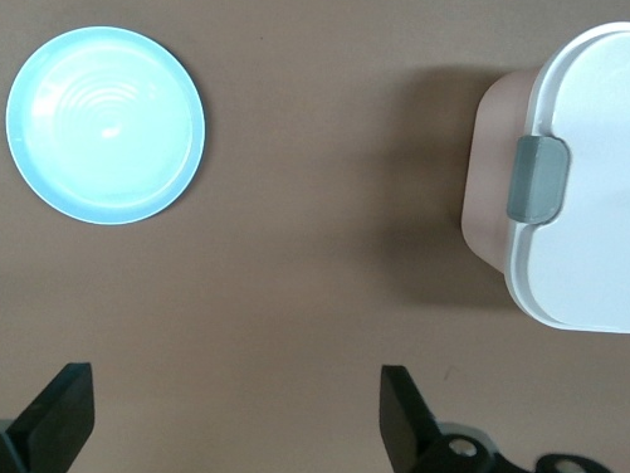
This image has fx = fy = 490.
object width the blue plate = 18.6 centimetres
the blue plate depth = 47.0 centimetres
